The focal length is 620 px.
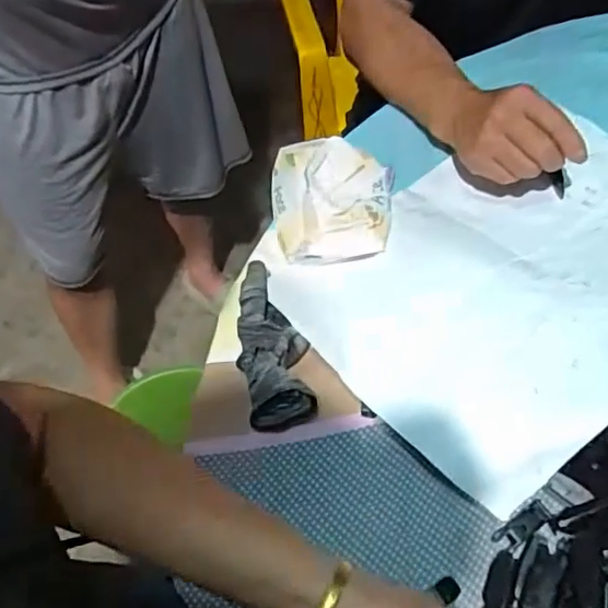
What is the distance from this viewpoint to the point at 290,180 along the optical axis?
2.131 feet

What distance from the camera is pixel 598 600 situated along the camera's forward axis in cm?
43.6

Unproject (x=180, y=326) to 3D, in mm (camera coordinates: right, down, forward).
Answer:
(-315, 57, 1596)

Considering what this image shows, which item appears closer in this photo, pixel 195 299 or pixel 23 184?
pixel 23 184

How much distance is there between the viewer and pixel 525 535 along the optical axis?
0.464 m

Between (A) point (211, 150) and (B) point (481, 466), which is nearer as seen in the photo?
(B) point (481, 466)

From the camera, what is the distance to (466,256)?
58.1 centimetres

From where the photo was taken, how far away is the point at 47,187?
91.6 cm

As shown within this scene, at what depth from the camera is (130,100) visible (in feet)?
2.870

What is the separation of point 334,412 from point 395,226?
0.202 m

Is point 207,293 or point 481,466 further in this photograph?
point 207,293

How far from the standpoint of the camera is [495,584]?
45.7cm

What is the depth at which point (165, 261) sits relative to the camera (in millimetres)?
1459

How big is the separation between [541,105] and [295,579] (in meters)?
0.450

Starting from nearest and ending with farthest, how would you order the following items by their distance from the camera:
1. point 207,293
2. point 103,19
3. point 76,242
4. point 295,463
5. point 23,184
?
point 295,463, point 103,19, point 23,184, point 76,242, point 207,293

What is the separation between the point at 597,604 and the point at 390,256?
0.326 metres

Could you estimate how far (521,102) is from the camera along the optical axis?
0.558 meters

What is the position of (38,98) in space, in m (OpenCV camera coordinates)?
(-0.350, -0.270, 0.821)

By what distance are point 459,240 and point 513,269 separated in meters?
0.059

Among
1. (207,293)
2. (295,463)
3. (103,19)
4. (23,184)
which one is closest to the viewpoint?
(295,463)

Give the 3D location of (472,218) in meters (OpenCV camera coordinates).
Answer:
(0.168, -0.085, 0.618)

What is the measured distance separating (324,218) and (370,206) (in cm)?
5.6

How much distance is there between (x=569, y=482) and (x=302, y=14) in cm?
97.3
